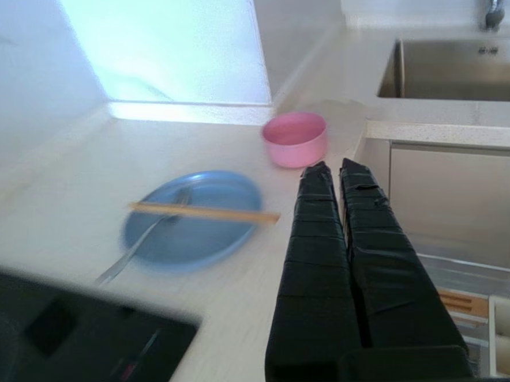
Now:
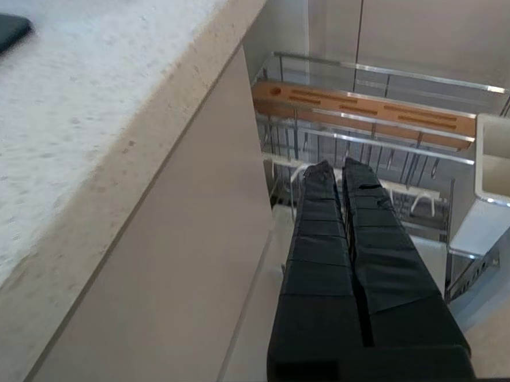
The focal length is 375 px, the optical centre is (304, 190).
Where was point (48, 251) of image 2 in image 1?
out of view
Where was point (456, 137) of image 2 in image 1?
[472, 319]
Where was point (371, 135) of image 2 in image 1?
hidden
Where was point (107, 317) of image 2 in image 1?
out of view
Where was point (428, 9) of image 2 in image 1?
[441, 206]
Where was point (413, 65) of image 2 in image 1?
[436, 240]
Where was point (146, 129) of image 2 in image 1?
out of view
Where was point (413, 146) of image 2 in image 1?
hidden
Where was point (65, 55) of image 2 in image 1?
[220, 354]
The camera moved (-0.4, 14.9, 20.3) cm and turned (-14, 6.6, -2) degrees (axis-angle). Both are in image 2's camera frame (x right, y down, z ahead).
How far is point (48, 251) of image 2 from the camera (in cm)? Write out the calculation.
Same point in image 1: out of view, so can't triangulate
Depth by eye ≈ 14.7 cm
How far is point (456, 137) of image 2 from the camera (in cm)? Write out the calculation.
Same point in image 1: (472, 319)
Lens distortion: small
Corrected for the turn = (472, 319) rotated by (14, -6.6, 2) degrees = (413, 224)
Disparity in y = 224 - 137 = 87 px
Pixels from centre = 224 - 190 = 34 px
Depth = (focal length · move down - pixels from centre · move ahead) / disparity = (375 · 14.9 - 34 · 20.3) / 87 = (5587.5 - 690.2) / 87 = 4897.3 / 87 = 56.3 cm
